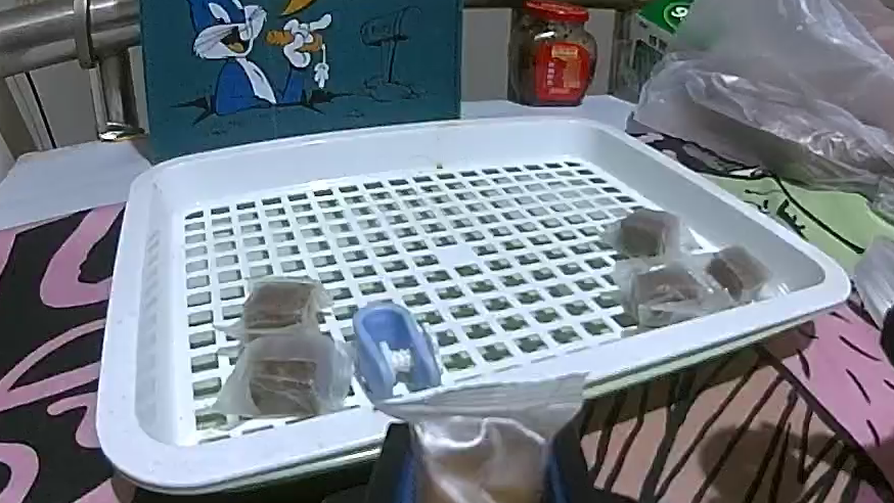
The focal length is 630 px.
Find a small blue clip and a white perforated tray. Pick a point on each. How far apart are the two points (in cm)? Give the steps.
Small blue clip: at (390, 343), depth ≈ 22.0 cm
White perforated tray: at (476, 222), depth ≈ 34.7 cm
Offset across the image ≈ 6.1 cm
Depth offset = 34.7 - 22.0 = 12.7 cm
Total distance = sqrt(offset across the image^2 + depth offset^2) = sqrt(6.1^2 + 12.7^2) = 14.1 cm
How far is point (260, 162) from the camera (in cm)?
36.4
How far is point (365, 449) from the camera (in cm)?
17.1
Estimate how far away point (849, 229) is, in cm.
39.6
